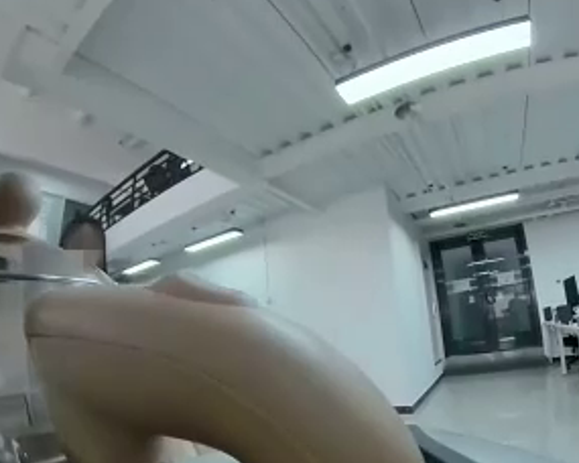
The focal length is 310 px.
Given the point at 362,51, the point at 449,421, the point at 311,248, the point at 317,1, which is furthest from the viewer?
the point at 311,248

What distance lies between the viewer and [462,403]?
111.09 inches

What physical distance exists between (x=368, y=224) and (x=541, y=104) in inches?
93.96

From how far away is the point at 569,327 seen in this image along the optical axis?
2358mm

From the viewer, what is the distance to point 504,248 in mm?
4172

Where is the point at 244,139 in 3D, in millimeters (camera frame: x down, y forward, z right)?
(-905, 3105, -449)

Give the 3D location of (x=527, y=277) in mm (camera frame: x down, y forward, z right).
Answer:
(616, 3859, 3678)

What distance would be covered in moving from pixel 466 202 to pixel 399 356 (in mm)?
2149

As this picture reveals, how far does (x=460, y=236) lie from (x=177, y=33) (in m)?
4.701

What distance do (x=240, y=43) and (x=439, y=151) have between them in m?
2.385

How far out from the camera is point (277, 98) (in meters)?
2.581

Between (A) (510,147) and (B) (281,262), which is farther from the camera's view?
(B) (281,262)

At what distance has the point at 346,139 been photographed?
9.253ft

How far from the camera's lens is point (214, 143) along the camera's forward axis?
299.8 centimetres

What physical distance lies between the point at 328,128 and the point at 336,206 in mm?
1435

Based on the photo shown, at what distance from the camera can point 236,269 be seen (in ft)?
16.517

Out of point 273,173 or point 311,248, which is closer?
point 273,173

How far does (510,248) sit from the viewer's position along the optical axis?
411.6 centimetres

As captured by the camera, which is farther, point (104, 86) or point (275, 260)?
point (275, 260)

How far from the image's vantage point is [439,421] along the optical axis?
8.069 feet

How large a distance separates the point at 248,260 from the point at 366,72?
362.5cm

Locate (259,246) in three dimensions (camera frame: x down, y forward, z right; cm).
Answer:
(23.0, 485.7, -47.2)

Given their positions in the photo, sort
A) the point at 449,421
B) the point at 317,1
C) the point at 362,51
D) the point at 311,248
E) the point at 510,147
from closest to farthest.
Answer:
the point at 317,1
the point at 362,51
the point at 449,421
the point at 510,147
the point at 311,248
